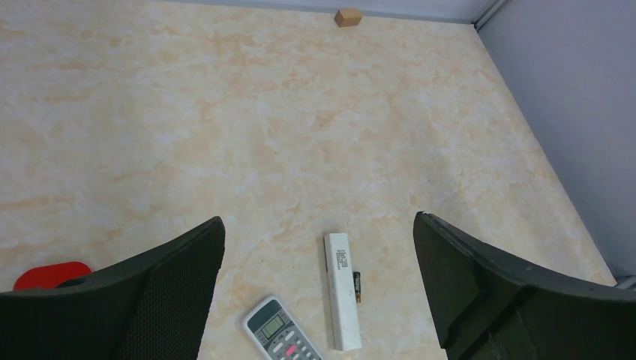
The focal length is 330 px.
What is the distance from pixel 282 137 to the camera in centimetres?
51.9

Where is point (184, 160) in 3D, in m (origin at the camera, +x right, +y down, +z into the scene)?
(-0.192, -0.026, 0.448)

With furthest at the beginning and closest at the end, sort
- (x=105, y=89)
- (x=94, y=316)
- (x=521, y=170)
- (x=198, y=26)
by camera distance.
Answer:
(x=521, y=170) → (x=198, y=26) → (x=105, y=89) → (x=94, y=316)

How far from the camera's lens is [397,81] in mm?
671

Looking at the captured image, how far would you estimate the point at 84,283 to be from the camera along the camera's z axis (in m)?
0.07

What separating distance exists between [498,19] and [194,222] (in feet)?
3.05

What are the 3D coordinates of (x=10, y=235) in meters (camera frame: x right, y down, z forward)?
(-0.339, 0.061, 0.348)

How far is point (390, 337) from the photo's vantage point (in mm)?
455

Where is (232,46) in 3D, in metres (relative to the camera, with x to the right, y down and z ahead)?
(-0.156, -0.231, 0.556)

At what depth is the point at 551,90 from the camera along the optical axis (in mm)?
783

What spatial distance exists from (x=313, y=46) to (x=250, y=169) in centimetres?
29.4

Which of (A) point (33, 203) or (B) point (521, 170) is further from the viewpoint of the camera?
(B) point (521, 170)

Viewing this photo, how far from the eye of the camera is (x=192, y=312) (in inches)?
4.24

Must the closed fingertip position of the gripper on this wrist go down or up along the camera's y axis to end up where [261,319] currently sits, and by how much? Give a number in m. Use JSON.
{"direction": "down", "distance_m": 0.150}

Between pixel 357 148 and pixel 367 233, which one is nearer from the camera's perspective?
pixel 367 233

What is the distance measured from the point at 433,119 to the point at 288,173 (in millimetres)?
345

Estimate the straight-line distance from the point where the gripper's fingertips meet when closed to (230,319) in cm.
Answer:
30.8

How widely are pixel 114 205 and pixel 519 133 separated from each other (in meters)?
0.81

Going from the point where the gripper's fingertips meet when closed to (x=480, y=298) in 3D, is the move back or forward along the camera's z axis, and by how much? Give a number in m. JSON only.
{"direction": "back", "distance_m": 0.055}

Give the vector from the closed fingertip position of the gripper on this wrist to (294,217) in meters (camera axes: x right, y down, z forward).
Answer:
(-0.042, 0.036, 0.325)

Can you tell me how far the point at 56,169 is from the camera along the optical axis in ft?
1.27

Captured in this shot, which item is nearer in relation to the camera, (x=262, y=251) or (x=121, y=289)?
(x=121, y=289)

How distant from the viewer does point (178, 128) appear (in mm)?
463

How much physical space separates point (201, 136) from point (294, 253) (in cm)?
21.5

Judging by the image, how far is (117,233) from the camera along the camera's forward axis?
15.14 inches

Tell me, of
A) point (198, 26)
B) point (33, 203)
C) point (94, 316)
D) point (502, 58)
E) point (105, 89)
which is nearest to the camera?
point (94, 316)

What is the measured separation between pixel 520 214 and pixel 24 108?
2.713 feet
